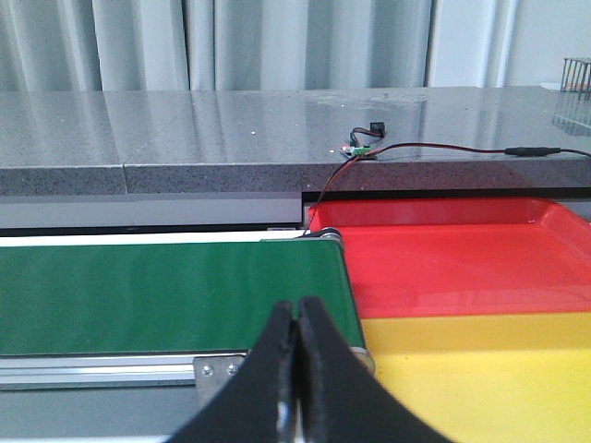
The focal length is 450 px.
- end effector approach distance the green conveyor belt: 20 centimeters
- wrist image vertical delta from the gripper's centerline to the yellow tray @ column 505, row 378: down 18 centimeters
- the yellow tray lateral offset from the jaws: right 16 centimeters
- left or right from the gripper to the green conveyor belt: left
